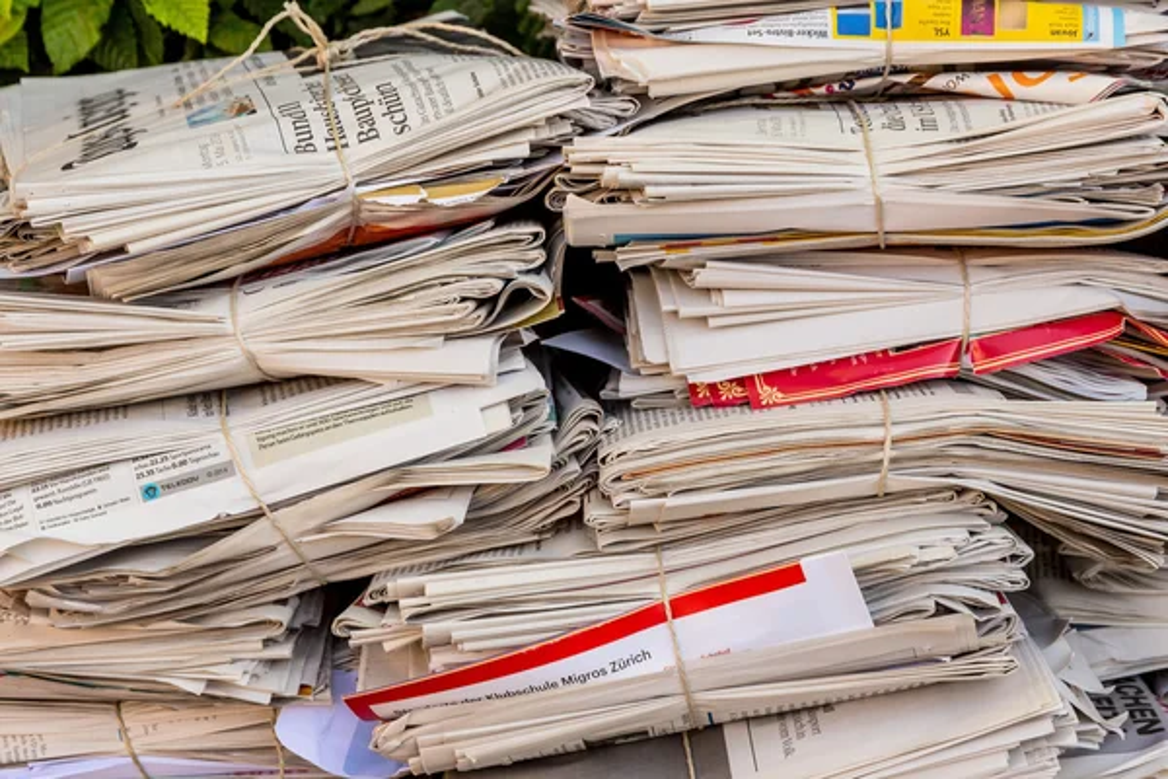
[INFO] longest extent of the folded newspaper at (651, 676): 12 inches
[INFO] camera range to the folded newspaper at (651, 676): 37 inches
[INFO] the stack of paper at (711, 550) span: 12 inches
